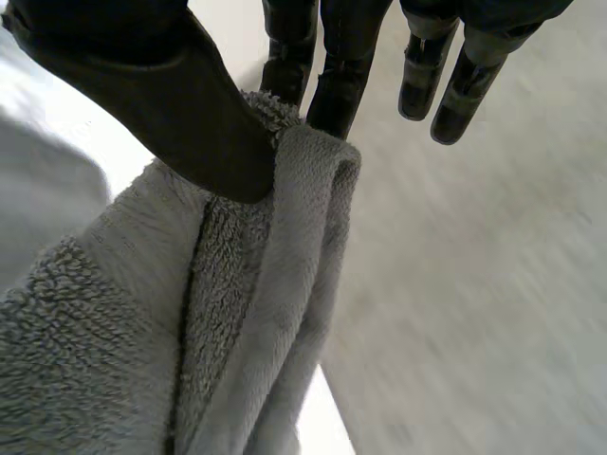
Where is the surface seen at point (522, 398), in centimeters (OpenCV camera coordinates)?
(27.3, 21.5, 45.5)

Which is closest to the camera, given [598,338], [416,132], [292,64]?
[292,64]

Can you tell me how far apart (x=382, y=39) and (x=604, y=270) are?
0.555 metres

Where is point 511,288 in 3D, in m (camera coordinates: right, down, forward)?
(0.284, 0.086, 0.498)

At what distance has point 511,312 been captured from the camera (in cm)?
48.9

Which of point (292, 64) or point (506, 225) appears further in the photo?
point (506, 225)

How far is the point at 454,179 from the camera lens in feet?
1.908

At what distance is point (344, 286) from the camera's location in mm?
614

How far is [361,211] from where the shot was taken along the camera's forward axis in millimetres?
643

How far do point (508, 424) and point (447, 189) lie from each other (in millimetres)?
328

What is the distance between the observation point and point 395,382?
531 millimetres

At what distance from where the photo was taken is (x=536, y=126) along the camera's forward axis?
54.7cm

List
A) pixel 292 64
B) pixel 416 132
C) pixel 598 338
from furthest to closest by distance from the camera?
pixel 416 132, pixel 598 338, pixel 292 64

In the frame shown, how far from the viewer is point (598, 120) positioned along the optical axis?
0.509 metres

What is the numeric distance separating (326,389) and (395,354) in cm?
11.8

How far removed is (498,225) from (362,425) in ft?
1.136

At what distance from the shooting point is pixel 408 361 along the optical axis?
0.532 meters

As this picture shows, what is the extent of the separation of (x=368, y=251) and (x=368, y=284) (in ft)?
0.179

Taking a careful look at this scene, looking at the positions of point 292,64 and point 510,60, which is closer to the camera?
point 292,64

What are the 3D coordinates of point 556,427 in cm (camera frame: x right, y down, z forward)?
(29.9, 23.8, 43.2)

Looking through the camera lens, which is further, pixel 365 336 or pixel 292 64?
pixel 365 336

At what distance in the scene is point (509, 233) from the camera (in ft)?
1.707

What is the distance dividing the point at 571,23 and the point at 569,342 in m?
0.476
